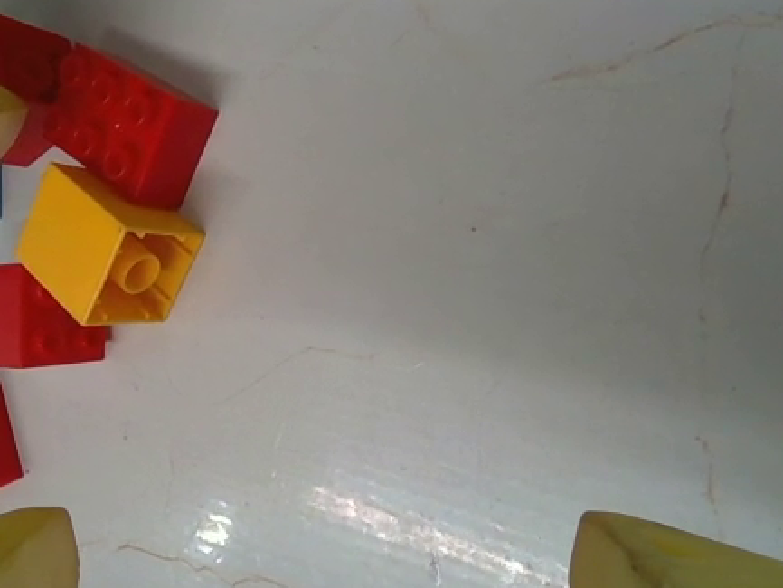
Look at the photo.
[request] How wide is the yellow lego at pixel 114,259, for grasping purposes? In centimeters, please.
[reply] 4.8
